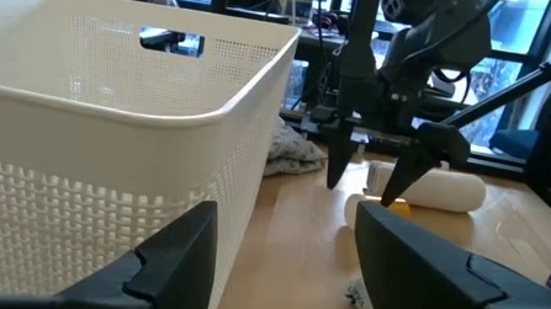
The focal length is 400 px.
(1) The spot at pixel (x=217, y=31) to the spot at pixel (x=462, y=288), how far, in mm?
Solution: 429 millimeters.
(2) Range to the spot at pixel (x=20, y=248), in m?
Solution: 0.139 meters.
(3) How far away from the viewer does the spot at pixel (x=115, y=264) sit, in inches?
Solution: 2.7 inches.
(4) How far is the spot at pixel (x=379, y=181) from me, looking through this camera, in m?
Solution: 0.565 meters.
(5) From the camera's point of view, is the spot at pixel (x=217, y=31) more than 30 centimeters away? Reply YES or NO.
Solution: YES.
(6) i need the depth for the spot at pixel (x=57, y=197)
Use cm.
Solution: 12.6 centimeters.
